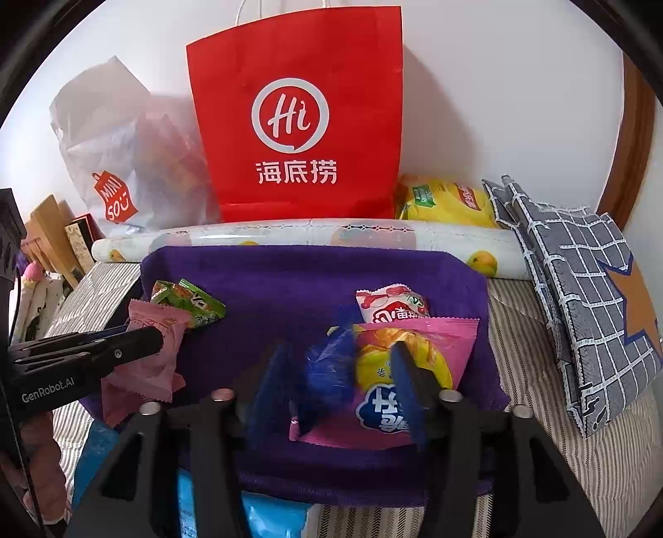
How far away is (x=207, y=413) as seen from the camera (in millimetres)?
64

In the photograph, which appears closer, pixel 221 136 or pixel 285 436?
pixel 285 436

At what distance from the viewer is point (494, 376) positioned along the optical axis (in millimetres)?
133

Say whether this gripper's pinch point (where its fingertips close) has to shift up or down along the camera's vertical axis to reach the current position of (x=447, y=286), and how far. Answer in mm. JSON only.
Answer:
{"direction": "up", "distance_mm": 32}

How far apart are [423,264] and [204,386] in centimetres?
22.0

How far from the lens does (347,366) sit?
12.1 centimetres

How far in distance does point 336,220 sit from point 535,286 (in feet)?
0.74

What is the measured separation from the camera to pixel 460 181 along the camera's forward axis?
1.114 ft

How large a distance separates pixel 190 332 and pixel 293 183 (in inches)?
7.52

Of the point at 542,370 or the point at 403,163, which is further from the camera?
the point at 403,163

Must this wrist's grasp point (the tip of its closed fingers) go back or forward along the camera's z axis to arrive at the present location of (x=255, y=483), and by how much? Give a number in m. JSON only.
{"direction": "back", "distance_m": 0.035}

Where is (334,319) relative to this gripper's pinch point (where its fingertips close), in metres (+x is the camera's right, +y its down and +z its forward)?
(-0.003, -0.004, 0.087)

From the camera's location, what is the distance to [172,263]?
25.7 centimetres

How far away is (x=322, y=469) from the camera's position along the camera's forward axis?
0.422 ft

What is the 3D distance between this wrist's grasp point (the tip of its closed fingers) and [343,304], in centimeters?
9.9

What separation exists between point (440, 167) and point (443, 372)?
322 mm

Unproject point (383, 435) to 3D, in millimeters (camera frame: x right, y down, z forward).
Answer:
(25, 82, 117)

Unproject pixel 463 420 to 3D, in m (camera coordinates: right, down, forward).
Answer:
(0.038, 0.042, 0.062)

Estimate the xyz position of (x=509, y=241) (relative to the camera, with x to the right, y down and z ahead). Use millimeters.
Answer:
(197, -46, 240)

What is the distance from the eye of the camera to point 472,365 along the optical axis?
148 millimetres

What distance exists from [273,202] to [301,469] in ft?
0.90

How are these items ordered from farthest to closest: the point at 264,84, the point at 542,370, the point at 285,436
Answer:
1. the point at 264,84
2. the point at 542,370
3. the point at 285,436

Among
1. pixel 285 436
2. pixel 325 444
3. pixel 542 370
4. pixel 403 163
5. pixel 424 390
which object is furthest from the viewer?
pixel 403 163

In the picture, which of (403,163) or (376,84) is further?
(403,163)

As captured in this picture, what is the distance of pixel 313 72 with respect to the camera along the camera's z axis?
0.18 m

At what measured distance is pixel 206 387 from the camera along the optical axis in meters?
0.17

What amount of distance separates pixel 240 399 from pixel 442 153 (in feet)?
1.25
